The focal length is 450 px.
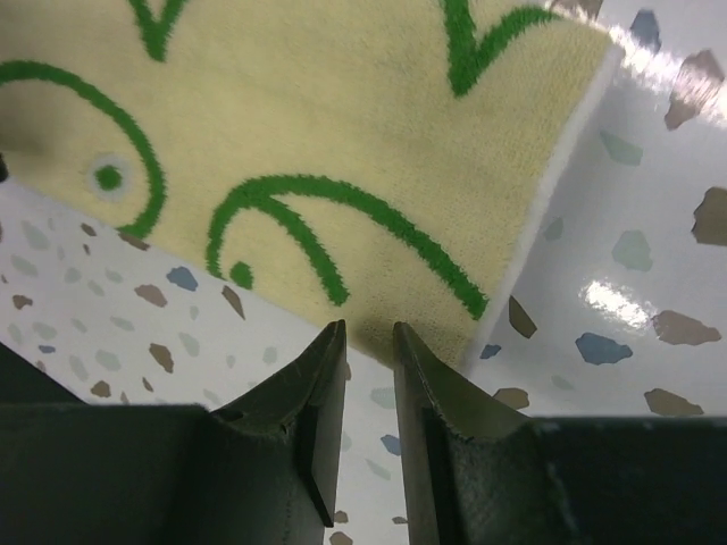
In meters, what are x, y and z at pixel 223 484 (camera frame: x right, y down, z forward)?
(-0.015, 0.021, 0.045)

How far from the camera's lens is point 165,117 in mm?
171

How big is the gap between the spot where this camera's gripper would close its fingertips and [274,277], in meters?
0.05

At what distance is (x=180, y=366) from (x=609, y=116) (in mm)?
234

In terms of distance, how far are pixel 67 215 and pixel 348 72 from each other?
0.18m

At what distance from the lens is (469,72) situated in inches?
5.17

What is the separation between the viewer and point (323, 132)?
151mm

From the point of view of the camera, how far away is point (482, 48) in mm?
129

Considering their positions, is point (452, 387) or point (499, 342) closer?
point (452, 387)

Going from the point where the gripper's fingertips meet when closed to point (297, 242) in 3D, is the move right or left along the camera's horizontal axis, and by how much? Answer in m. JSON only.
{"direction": "left", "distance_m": 0.027}

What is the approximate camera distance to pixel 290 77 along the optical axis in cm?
14.8

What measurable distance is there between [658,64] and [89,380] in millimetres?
333

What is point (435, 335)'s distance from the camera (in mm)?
160

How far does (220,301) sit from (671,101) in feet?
0.64

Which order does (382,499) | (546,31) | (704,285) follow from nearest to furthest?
(546,31)
(704,285)
(382,499)

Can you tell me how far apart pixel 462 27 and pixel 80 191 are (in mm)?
173

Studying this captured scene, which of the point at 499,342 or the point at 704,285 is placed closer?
the point at 704,285

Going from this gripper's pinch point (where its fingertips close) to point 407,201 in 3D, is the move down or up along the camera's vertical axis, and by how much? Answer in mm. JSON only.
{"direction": "up", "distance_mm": 44}

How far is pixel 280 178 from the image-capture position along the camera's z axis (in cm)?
16.2

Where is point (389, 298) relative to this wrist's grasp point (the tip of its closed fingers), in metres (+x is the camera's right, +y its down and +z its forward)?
(0.007, -0.011, 0.012)

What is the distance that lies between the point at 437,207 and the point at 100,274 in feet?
0.65

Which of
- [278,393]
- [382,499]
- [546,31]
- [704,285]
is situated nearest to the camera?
[278,393]

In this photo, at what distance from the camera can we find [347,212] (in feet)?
0.52

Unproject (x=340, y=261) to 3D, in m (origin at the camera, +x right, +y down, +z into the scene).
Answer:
(-0.012, -0.006, 0.164)

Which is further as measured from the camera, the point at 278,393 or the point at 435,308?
the point at 435,308

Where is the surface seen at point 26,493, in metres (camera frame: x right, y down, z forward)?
(-0.024, 0.015, 0.030)

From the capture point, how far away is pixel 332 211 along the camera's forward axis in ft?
0.52
